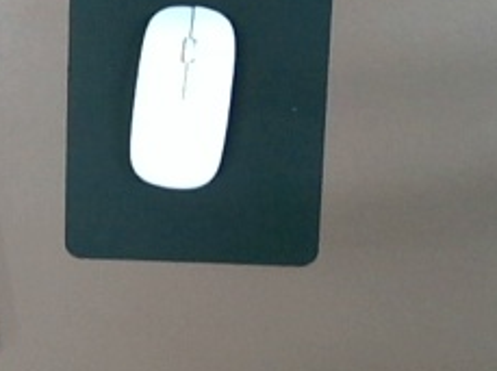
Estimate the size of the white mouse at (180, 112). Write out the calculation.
Real span: about 11.1 cm
Edge pixels: (171, 186), (194, 8)
Span in pixels = sqrt((194 - 171)^2 + (186 - 8)^2) = 179 px
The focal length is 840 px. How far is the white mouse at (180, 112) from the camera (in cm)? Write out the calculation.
Distance = focal length * real span / span in pixels = 840 * 11.1 / 179 = 52.1 cm
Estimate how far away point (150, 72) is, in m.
0.511
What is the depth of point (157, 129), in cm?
51.6
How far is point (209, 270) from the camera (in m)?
0.551
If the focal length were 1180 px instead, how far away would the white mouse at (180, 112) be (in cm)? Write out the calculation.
Distance = focal length * real span / span in pixels = 1180 * 11.1 / 179 = 73.2 cm
